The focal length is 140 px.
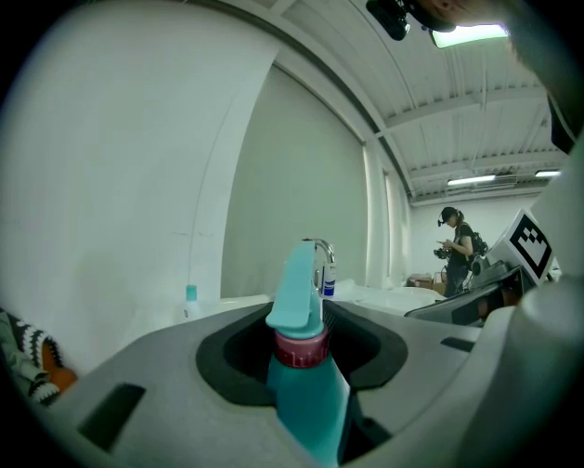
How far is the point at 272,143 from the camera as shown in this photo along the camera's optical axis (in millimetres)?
740

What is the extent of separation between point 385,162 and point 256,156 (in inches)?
95.15

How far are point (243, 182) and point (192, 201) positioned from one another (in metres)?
0.322

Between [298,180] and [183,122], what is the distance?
67.3cm

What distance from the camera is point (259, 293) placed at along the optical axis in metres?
0.667

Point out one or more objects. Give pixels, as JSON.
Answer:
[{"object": "person", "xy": [456, 252]}, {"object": "teal spray bottle", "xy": [308, 396]}]

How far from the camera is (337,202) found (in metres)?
1.132

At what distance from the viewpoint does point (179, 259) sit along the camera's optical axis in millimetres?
330

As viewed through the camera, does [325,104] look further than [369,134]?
No

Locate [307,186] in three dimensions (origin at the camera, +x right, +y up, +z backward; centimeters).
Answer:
(10.6, 32.2, -91.0)

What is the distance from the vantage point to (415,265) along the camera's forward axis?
283.8 centimetres

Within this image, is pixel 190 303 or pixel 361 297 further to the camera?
pixel 361 297

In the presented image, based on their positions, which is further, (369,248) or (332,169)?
(369,248)

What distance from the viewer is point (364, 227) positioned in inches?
57.99

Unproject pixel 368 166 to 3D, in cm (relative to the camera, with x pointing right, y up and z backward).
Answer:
(101.6, 90.1, -162.9)

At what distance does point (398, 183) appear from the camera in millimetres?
2575

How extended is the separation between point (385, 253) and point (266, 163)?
61.48 inches

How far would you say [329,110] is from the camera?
3.908ft
